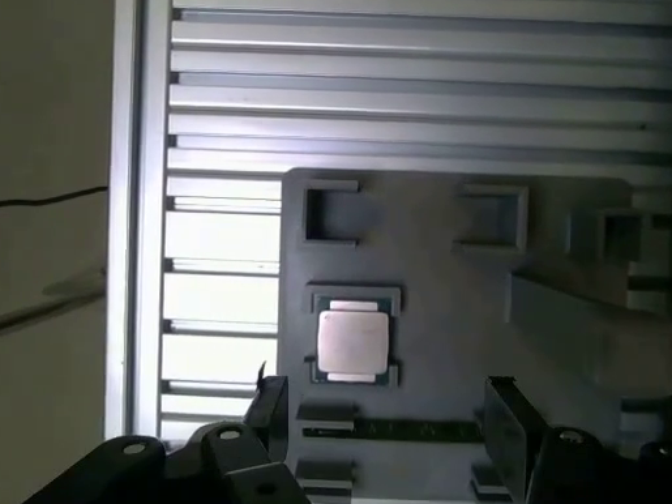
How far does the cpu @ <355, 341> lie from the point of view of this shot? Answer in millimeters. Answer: 310 mm, roughly.
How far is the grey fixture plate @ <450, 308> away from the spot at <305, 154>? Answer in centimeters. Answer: roughly 13.2 cm
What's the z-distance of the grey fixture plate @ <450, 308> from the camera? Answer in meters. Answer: The grey fixture plate @ <450, 308> sits about 0.322 m away.
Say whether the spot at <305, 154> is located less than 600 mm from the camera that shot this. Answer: Yes
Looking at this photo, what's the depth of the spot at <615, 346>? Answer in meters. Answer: 0.182 m.
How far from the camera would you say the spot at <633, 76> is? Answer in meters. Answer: Approximately 0.313 m.
